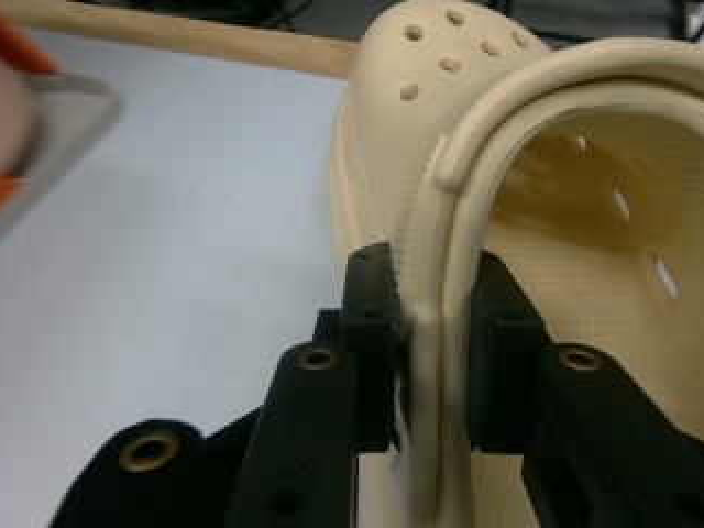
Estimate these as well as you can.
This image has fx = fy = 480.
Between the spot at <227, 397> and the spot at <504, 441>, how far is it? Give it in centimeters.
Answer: 12
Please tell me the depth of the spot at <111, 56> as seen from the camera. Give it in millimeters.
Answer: 319
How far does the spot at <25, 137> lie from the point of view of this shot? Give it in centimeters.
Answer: 25
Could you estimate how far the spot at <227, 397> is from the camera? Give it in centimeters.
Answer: 18
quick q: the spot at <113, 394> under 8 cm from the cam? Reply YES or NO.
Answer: NO.
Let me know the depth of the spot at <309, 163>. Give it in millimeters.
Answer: 247
